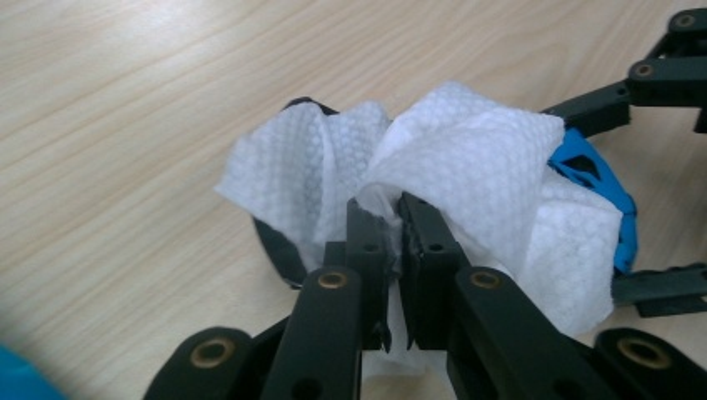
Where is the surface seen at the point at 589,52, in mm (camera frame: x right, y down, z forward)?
(138, -87, 210)

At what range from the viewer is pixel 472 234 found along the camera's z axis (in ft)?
0.292

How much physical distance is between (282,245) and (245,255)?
4.2 centimetres

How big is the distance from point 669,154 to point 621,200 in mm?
72

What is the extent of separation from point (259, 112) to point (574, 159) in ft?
0.454

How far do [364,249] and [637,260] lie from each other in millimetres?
150

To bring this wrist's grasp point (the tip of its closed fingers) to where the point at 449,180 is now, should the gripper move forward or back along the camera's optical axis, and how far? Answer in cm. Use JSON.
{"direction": "back", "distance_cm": 2.5}

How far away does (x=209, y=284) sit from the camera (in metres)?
0.134

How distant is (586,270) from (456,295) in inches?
2.19

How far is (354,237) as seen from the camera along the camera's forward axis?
7.7 cm

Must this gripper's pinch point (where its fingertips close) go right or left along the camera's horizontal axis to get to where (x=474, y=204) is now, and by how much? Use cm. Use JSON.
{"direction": "right", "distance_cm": 2.0}

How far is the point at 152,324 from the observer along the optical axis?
126 mm

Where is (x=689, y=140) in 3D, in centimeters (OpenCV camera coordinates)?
(17.8, -3.2, 19.1)

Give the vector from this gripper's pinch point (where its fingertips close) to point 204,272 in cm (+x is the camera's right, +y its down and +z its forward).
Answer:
(-6.6, 2.0, 2.2)

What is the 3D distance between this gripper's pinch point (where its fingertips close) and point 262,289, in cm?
5.5

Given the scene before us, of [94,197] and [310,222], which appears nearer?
[310,222]

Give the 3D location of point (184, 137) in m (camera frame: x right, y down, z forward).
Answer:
(-0.074, -0.027, 0.157)

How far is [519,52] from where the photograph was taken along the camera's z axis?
203mm

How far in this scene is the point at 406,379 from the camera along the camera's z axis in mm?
119

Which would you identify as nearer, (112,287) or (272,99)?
(112,287)

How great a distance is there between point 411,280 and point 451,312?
0.010 metres

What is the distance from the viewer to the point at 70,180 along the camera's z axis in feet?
0.469

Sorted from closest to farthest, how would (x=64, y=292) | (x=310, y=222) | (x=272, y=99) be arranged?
1. (x=310, y=222)
2. (x=64, y=292)
3. (x=272, y=99)

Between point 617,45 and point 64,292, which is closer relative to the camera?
point 64,292

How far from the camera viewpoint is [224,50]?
0.179 metres

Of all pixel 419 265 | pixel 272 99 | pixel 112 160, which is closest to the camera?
pixel 419 265

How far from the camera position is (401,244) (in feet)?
0.286
